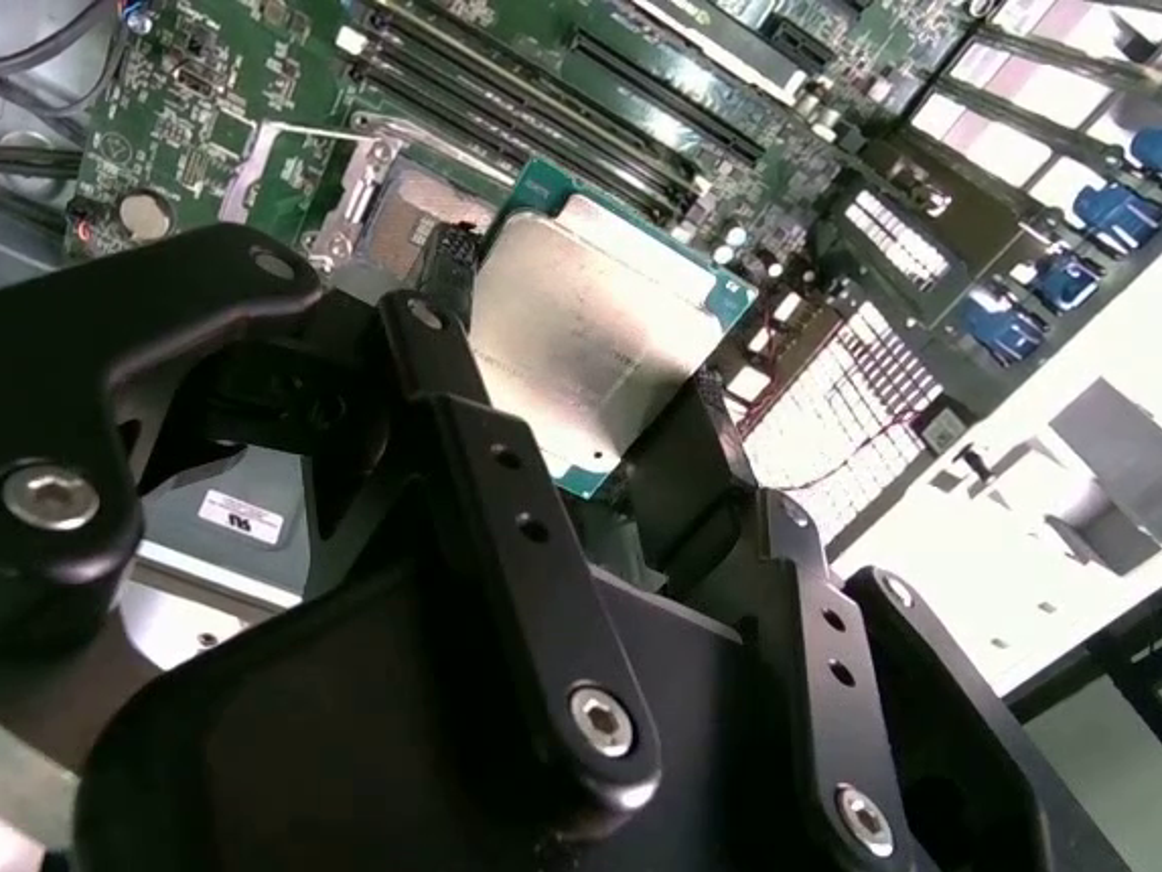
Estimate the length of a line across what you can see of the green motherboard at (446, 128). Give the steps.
Real span ≈ 31.2 cm
Edges: (92, 128), (868, 128)
Span in pixels = 868 - 92 = 776 px
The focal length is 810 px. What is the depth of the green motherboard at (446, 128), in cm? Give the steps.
Distance from the camera = focal length · real span / span in pixels = 810 · 31.2 / 776 = 32.6 cm
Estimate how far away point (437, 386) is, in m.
0.099
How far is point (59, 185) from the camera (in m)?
0.348
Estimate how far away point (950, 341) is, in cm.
26.1
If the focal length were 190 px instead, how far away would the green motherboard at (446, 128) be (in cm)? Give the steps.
Distance from the camera = focal length · real span / span in pixels = 190 · 31.2 / 776 = 7.6 cm
